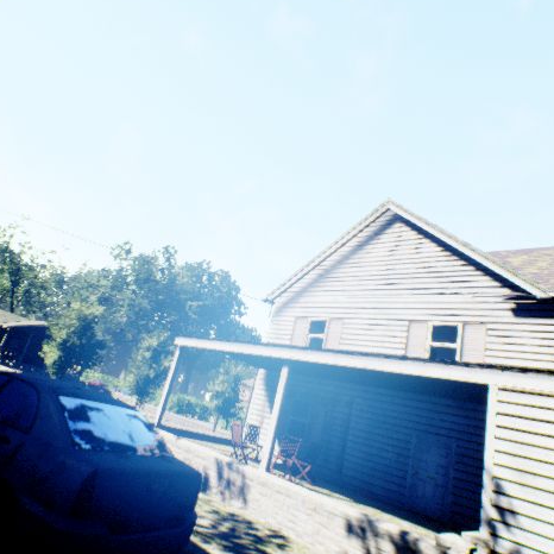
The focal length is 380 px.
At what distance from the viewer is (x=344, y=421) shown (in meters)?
14.2

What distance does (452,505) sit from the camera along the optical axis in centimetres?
1138

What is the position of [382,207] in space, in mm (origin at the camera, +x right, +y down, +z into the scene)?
(4372, -2928, 16901)

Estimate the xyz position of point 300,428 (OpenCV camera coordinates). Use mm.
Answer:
(873, 6171, 15453)

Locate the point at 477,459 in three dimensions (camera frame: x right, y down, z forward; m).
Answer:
(5.70, 5.29, 11.55)

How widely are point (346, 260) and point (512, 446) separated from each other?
10891 mm

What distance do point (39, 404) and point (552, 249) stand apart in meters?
19.8

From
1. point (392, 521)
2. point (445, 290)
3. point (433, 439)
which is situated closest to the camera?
point (392, 521)

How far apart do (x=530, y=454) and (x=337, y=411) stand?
8.15m

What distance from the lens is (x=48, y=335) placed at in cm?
4312

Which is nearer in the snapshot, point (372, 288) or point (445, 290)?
point (445, 290)

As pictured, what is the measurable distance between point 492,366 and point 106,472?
7.22 m

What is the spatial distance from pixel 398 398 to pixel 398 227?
6.95 m

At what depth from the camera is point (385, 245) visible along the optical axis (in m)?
16.5

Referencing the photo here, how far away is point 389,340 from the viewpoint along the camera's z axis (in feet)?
47.9

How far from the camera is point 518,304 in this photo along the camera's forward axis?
12.7 m

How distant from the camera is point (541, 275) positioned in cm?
1412

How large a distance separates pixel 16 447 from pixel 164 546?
1.72 metres

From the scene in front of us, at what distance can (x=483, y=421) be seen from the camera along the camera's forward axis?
11886 millimetres

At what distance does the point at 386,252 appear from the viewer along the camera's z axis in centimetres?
1630

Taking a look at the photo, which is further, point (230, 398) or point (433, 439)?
point (230, 398)

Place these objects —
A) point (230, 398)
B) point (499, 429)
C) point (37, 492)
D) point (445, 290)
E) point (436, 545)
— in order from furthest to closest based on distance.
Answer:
point (230, 398)
point (445, 290)
point (499, 429)
point (436, 545)
point (37, 492)

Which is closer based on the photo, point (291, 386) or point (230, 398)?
point (291, 386)
